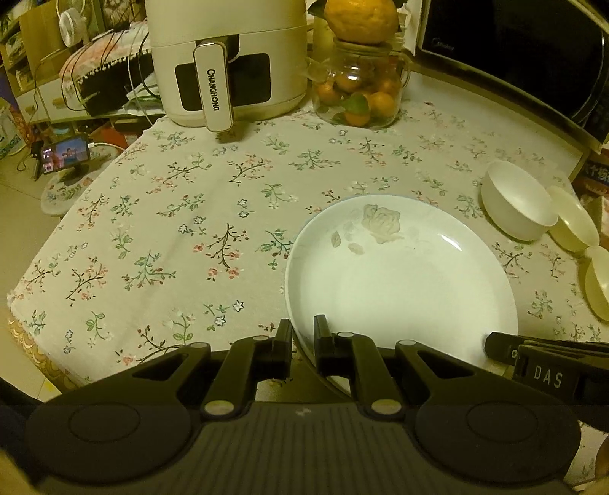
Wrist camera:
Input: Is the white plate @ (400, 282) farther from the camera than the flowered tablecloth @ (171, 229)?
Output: No.
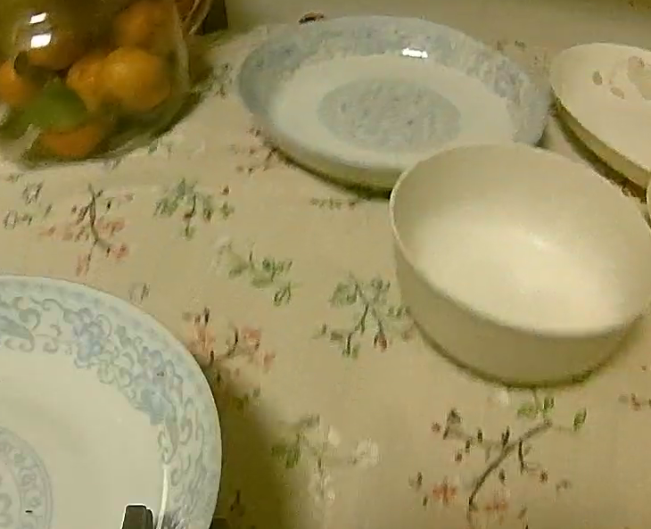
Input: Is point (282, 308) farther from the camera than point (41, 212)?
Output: No.
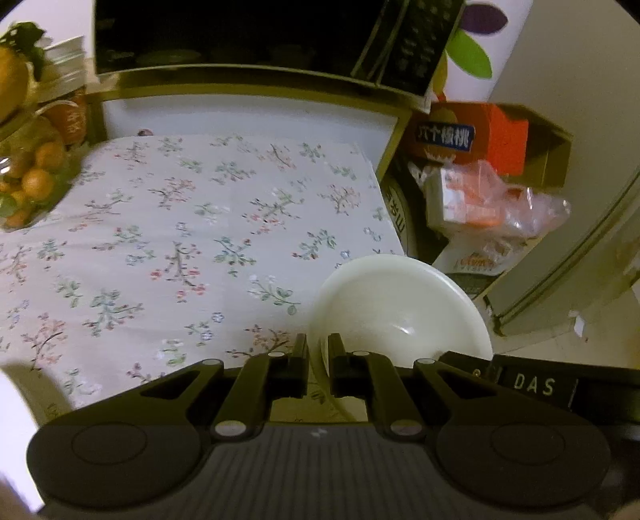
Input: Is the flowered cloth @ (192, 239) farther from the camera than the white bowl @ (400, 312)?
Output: Yes.
